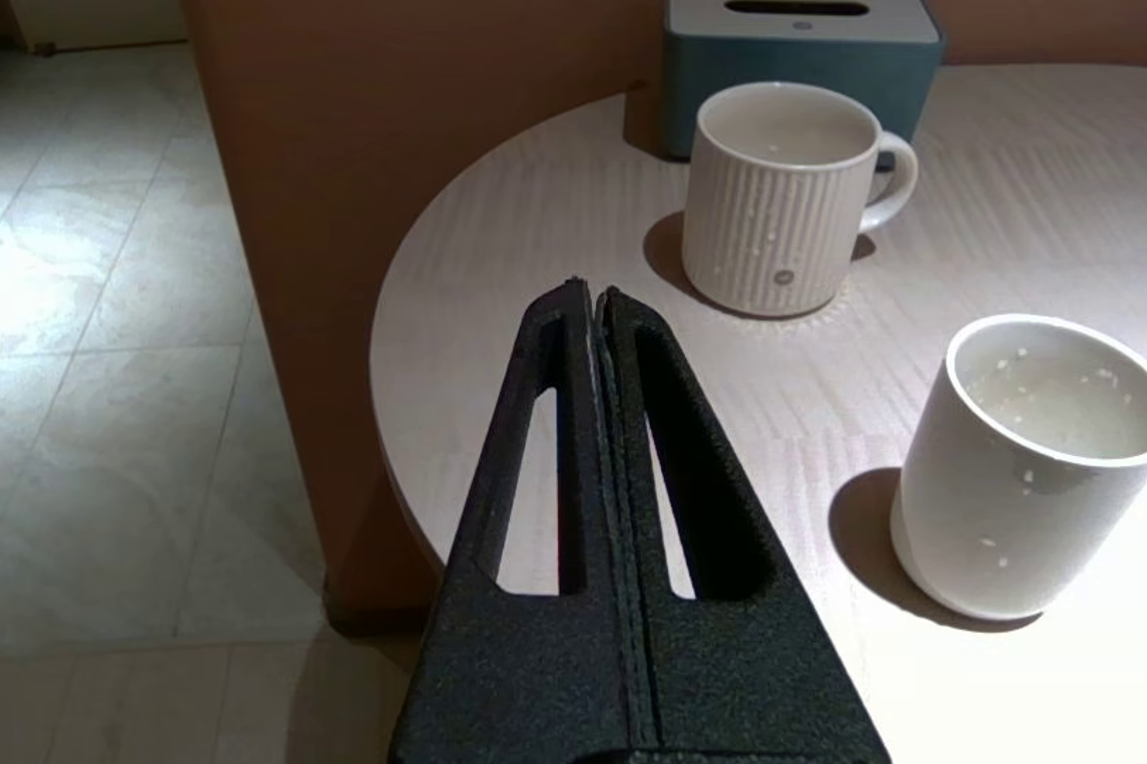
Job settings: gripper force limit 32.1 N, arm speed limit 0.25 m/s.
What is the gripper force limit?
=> 32.1 N
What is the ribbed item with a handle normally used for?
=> It is normally used for holding drinks.
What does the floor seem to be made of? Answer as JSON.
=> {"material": "tile"}
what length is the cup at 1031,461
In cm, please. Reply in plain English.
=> Measured along its longest side, the cup at 1031,461 is about 11.8 cm.
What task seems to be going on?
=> A black gripper seems to be reaching over a round table, perhaps to handle one of the things on it.
